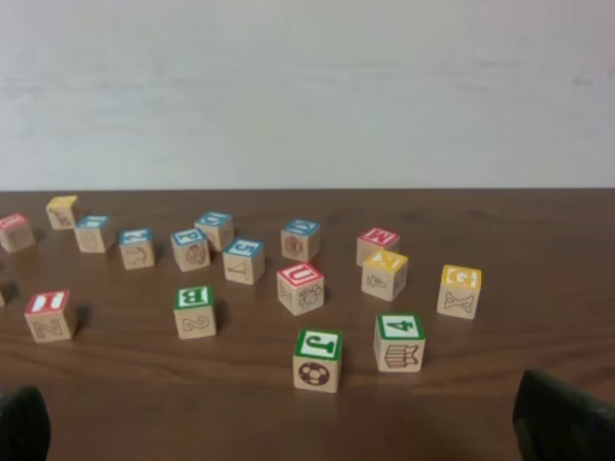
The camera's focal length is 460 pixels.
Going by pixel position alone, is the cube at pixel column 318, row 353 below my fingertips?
no

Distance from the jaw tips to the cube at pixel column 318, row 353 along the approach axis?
approx. 182 millimeters

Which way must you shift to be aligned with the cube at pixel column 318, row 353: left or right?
right

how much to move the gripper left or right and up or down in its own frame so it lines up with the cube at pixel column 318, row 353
31 millimeters to the right; 118 millimeters down

